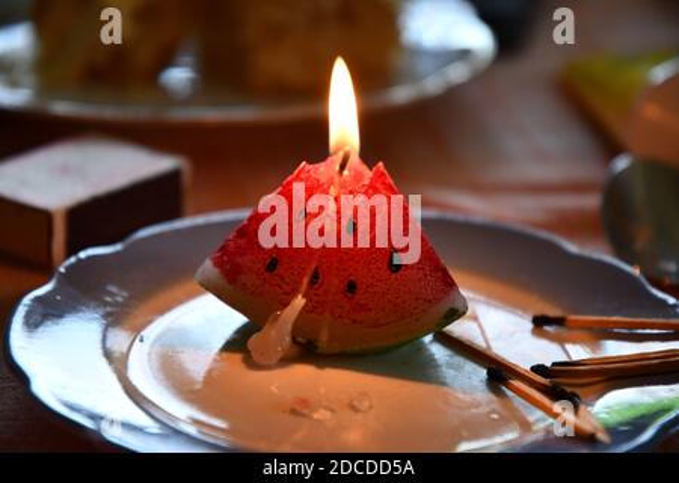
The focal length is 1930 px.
Along the camera's viewing axis, the watermelon slice candle seen at (338, 266) is 419 millimeters out.
The real-world width of the watermelon slice candle seen at (338, 266) is close to 61 millimeters.
The candle flame seen at (343, 110) measures 6 millimeters across.
Taking its longest dimension, the candle flame seen at (343, 110) measures about 20 millimeters.
distance from the candle flame seen at (343, 110) to the wooden matchstick seen at (521, 375) is roughly 70 millimeters
